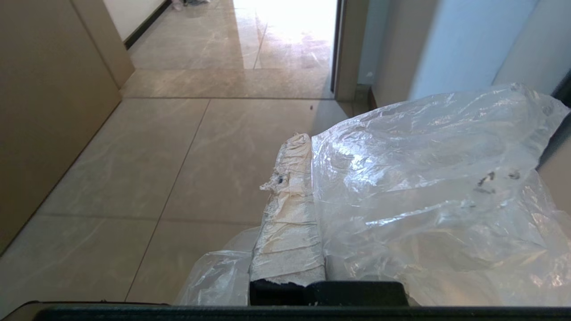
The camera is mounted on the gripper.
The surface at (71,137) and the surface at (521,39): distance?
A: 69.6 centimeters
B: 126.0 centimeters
B
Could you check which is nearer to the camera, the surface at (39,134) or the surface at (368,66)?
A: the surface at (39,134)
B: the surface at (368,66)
A
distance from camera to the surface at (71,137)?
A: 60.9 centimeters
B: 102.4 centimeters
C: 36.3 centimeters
B
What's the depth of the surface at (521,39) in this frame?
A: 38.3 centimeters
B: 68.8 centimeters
A
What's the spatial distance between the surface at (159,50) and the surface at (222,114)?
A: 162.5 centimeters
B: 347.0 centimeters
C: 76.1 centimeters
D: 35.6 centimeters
C
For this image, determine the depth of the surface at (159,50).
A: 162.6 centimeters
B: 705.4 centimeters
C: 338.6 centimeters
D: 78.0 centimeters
A
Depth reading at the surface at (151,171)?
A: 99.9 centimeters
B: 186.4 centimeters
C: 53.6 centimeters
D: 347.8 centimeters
A
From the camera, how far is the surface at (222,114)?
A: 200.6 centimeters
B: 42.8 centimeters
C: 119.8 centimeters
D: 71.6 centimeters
C
